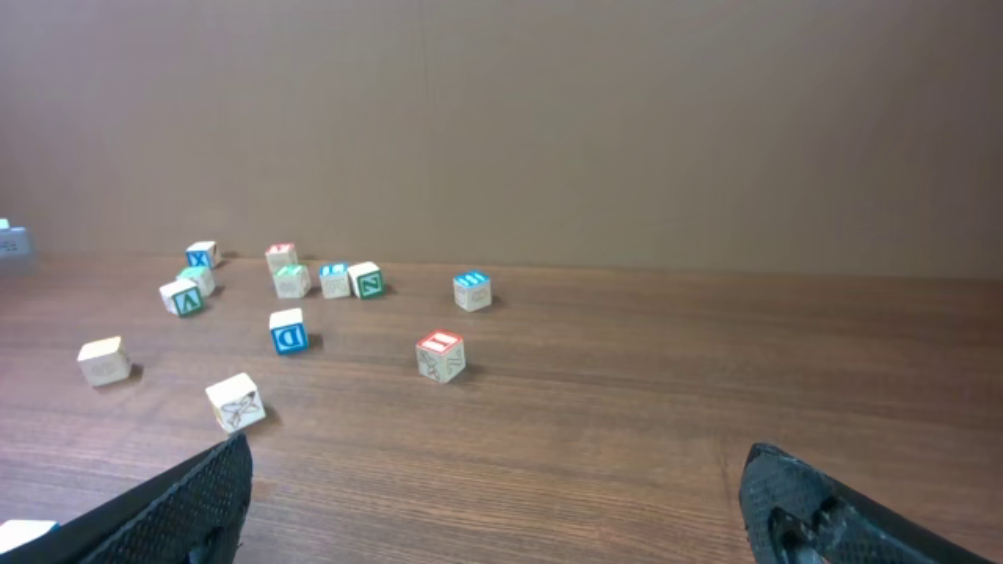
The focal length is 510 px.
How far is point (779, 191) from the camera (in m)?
0.540
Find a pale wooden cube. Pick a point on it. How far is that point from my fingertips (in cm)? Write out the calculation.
Where the fingertips would meet: pixel (495, 466), depth ≈ 9.5 cm
Pale wooden cube: pixel (235, 398), depth ≈ 37.5 cm
Forward = object depth - fingertip depth = 37.5 - 9.5 = 28.0 cm
Right of the fingertips ≈ -19.3 cm
Down from the fingertips ≈ 5.3 cm
Straight-line distance = √(forward² + right² + down²) = √(28.0² + (-19.3)² + 5.3²) = 34.4 cm
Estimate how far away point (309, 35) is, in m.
0.566
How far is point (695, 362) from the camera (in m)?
0.429
